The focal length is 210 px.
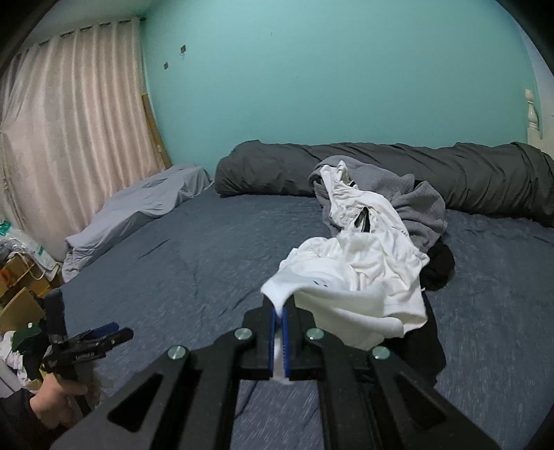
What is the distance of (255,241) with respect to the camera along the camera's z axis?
692 millimetres

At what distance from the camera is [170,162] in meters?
1.689

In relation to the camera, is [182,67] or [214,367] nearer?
[214,367]

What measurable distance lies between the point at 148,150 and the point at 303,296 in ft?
6.395

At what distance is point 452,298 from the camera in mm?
335

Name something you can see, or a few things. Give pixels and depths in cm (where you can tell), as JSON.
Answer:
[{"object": "tangled grey garment", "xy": [416, 204], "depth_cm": 47.2}, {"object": "white T-shirt", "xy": [360, 277]}, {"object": "blue bedspread", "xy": [173, 260], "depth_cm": 68.8}]

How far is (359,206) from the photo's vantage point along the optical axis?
518 millimetres

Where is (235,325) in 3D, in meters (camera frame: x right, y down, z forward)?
(-0.088, 0.184, 0.418)

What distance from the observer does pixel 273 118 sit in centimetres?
110.1

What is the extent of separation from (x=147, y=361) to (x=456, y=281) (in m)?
0.731

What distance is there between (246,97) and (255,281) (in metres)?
1.127

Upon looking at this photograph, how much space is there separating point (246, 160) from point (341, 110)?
548mm

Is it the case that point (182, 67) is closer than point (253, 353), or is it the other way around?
point (253, 353)

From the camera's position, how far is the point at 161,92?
1326 millimetres

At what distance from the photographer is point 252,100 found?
1.086m

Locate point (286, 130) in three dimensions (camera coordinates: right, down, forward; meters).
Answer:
(0.051, -0.611, 1.105)

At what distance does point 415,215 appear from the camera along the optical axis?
46.1cm

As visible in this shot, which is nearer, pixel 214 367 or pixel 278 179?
pixel 214 367
